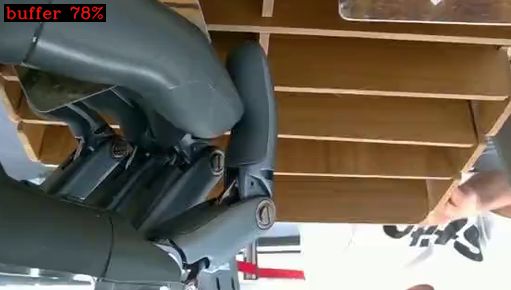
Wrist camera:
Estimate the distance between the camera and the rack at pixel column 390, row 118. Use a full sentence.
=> The z-distance from the camera to the rack at pixel column 390, row 118 is 8.0 inches.
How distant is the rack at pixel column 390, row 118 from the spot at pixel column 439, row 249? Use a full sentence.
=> The segment joining the spot at pixel column 439, row 249 and the rack at pixel column 390, row 118 has a length of 25.3 inches.
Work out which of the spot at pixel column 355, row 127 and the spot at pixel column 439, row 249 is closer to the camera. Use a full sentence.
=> Of the two, the spot at pixel column 355, row 127 and the spot at pixel column 439, row 249, the one nearest the camera is the spot at pixel column 355, row 127.
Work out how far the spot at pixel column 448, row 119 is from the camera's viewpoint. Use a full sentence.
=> The range from the camera to the spot at pixel column 448, row 119 is 8.0 inches.
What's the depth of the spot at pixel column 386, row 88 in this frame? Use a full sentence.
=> The depth of the spot at pixel column 386, row 88 is 7.2 inches.
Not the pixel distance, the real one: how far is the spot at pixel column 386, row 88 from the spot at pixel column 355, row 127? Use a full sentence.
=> The spot at pixel column 386, row 88 and the spot at pixel column 355, row 127 sit about 1.1 inches from each other.
